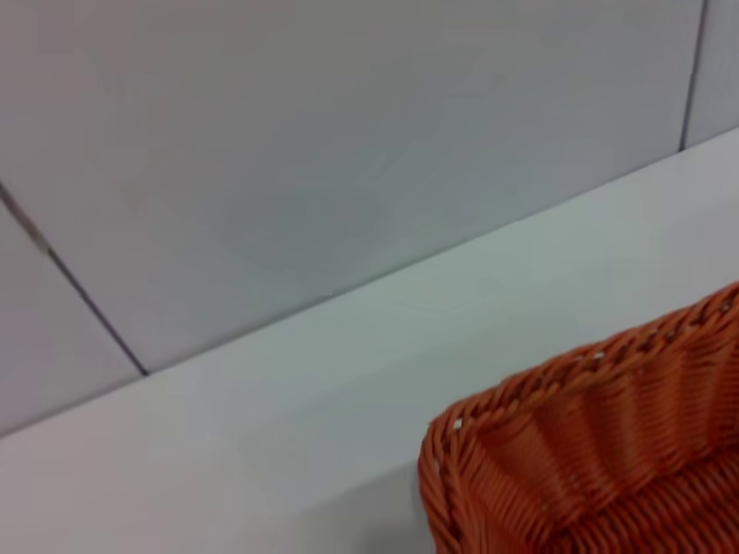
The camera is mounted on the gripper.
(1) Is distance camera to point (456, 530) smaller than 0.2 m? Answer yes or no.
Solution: no
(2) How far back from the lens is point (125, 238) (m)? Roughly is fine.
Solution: ~0.40 m
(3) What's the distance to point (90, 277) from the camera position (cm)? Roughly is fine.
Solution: ~41 cm
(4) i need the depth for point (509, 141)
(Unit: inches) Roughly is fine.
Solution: ~18 in
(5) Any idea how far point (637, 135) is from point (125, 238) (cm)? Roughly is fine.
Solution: ~35 cm
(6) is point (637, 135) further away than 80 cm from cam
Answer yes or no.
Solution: no
